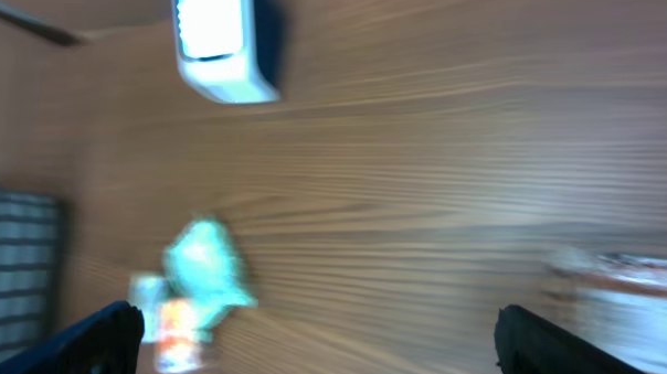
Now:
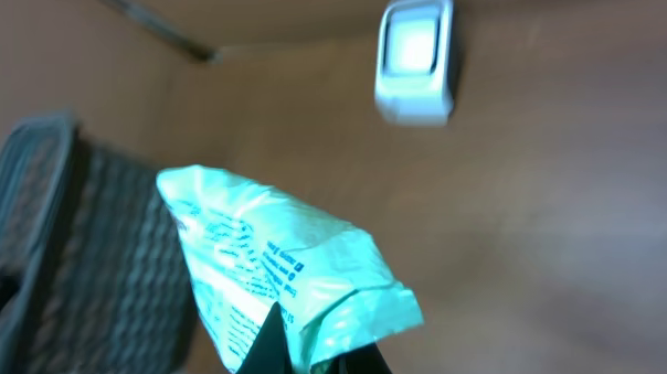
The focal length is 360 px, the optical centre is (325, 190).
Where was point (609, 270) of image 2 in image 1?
[431, 268]
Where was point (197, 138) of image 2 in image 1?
[62, 139]
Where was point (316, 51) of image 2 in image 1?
[164, 29]
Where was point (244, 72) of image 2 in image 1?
[101, 59]
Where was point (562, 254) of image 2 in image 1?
[389, 251]
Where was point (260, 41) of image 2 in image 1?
[112, 21]
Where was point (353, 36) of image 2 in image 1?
hidden
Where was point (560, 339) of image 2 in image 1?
[387, 348]
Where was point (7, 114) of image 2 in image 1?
out of view
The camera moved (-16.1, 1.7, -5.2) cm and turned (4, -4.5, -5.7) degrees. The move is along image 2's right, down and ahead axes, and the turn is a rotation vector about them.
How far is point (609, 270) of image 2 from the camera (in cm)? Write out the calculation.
In image 1: (431, 268)
Lens distortion: small
With the camera's turn undone = (431, 268) rotated by (-4, 4.5, 5.7) degrees = (455, 309)
Disparity in x = 455 - 609 = -154 px
Pixels from centre = 455 - 325 = 130 px
Depth = (focal length * move right - pixels from centre * move ahead) / disparity = (360 * (-16.1) - 130 * (-5.2)) / (-154) = (-5796 - (-676)) / (-154) = -5120 / (-154) = 33.2 cm
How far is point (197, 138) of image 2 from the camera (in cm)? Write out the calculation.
In image 1: (62, 139)
Lens distortion: small
With the camera's turn undone = (62, 139) rotated by (-4, 4.5, 5.7) degrees = (110, 143)
Disparity in x = 110 - 197 = -87 px
Pixels from centre = 110 - 325 = -215 px
Depth = (focal length * move right - pixels from centre * move ahead) / disparity = (360 * (-16.1) - (-215) * (-5.2)) / (-87) = (-5796 - 1118) / (-87) = -6914 / (-87) = 79.5 cm
